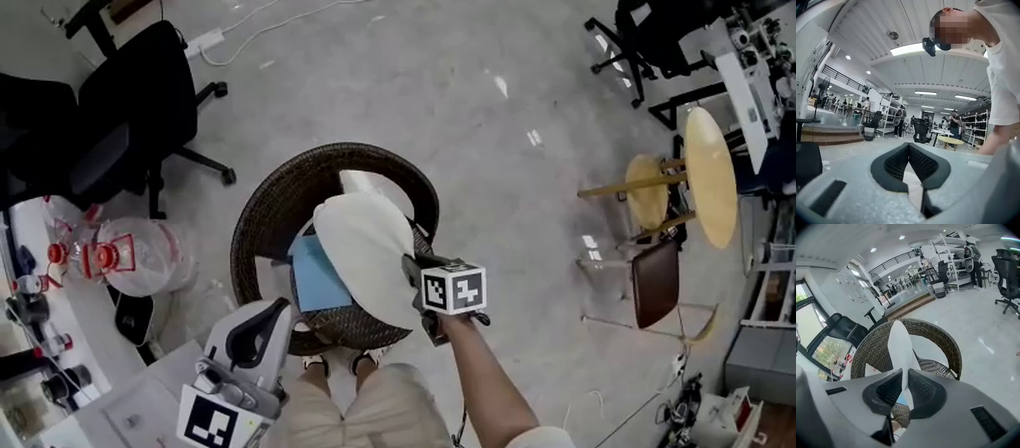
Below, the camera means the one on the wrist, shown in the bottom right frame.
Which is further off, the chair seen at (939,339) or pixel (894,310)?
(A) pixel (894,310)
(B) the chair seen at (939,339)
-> (A) pixel (894,310)
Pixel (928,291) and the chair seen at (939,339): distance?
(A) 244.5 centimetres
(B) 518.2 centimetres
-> (A) 244.5 centimetres
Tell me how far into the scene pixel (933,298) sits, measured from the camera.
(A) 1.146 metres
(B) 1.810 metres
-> (B) 1.810 metres
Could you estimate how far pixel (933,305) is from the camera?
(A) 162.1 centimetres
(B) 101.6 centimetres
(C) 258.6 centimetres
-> (A) 162.1 centimetres
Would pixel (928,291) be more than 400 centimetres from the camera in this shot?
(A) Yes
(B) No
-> (B) No
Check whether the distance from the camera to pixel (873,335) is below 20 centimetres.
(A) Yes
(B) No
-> (B) No
